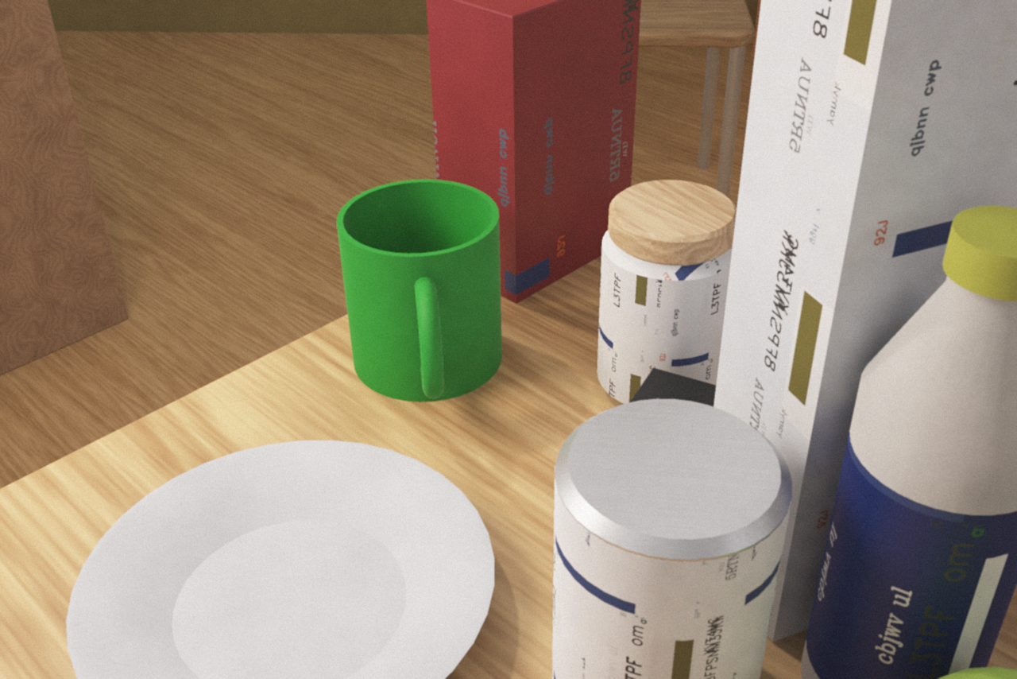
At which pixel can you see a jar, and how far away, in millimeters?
(663,284), 487 millimeters

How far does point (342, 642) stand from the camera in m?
0.418

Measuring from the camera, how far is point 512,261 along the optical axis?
0.606 meters

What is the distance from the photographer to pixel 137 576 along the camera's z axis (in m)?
0.437

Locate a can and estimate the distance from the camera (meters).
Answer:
(666, 544), 0.314 meters

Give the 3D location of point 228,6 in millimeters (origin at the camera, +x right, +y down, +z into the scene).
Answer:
(-869, -1032, 3378)

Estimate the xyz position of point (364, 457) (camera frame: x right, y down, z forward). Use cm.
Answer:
(-6.4, 5.3, 48.6)

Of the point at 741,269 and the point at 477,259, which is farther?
the point at 477,259

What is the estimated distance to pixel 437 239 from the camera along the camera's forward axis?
1.904 ft

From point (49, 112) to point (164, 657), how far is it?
1613 millimetres

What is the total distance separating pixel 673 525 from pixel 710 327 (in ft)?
0.661

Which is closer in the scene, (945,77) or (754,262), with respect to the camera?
(945,77)

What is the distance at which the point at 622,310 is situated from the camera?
1.661ft

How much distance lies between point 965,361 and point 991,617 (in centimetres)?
9.6

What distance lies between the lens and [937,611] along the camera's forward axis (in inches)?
13.34

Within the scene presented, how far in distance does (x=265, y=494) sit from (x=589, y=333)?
0.204 m

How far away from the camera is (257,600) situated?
0.436 m

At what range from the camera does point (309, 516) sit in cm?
47.4

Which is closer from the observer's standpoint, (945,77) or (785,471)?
(945,77)
